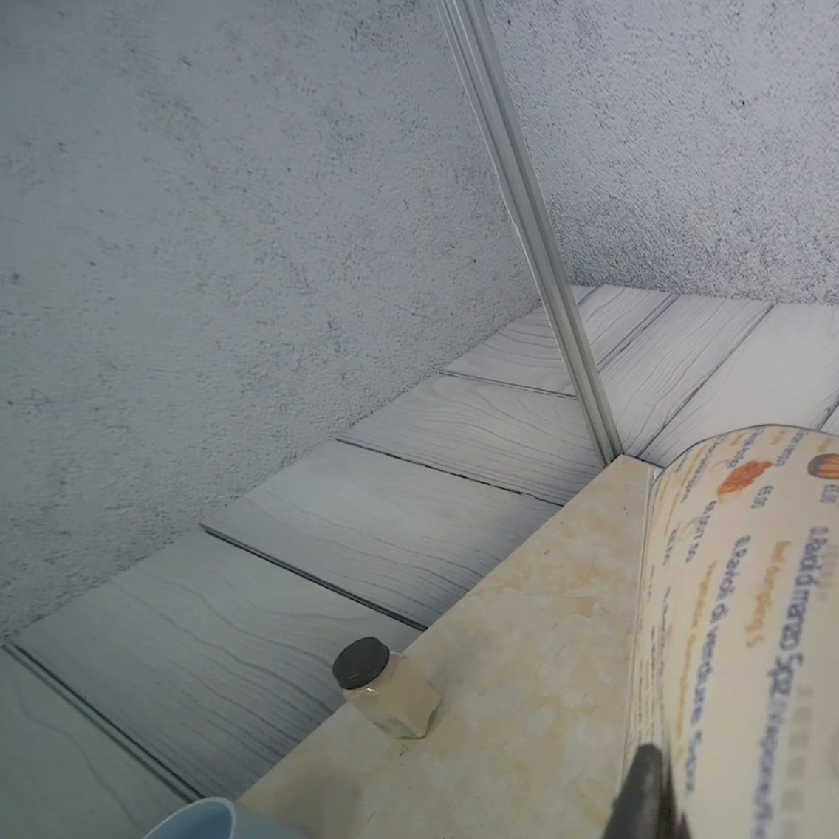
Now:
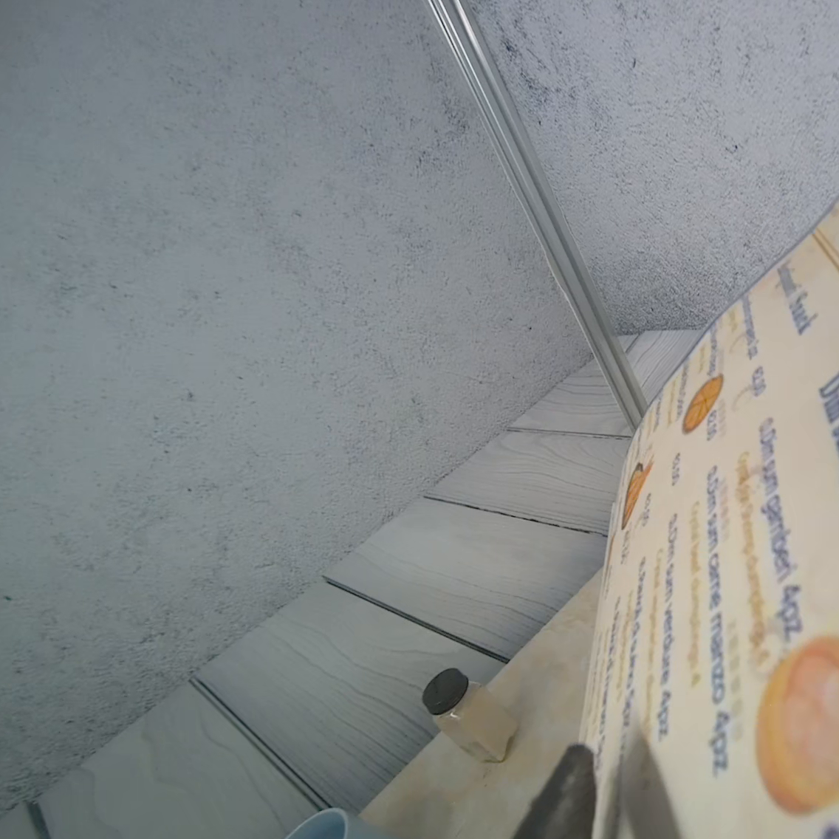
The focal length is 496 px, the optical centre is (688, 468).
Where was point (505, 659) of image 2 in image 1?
[421, 626]
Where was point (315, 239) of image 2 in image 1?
[210, 100]
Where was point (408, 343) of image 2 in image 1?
[327, 254]
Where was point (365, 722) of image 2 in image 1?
[247, 695]
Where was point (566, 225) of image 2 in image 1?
[526, 150]
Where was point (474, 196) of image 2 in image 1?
[421, 92]
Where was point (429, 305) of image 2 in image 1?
[356, 213]
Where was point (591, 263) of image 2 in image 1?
[551, 199]
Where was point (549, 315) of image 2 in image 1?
[497, 250]
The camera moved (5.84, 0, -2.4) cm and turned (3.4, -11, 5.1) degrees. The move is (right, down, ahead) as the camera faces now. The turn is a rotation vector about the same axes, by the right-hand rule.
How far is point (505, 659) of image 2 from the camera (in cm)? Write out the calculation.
In image 1: (421, 626)
Lens distortion: small, but non-square pixels can throw off triangulation
Depth ≈ 68.0 cm
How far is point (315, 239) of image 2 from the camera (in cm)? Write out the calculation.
In image 1: (210, 100)
Lens distortion: small, but non-square pixels can throw off triangulation
Depth ≈ 49.6 cm
